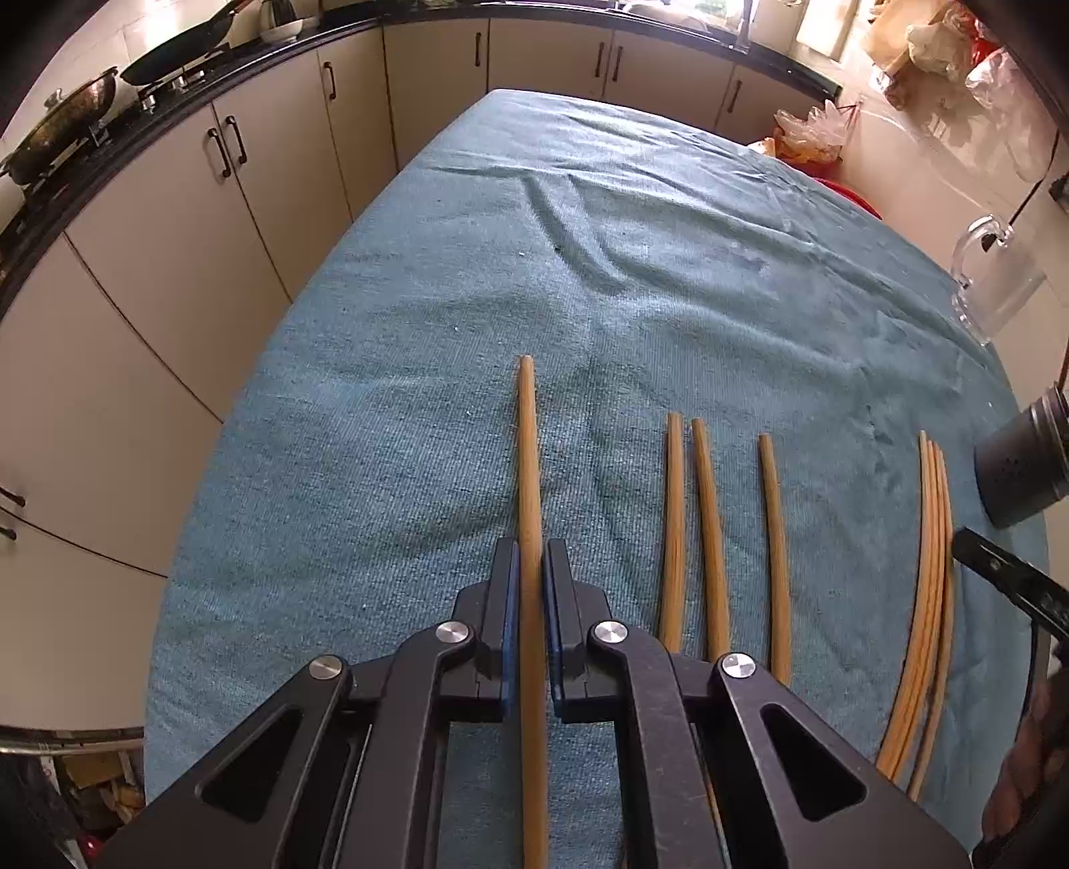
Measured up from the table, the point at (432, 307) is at 0mm.
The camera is 131mm above the table.
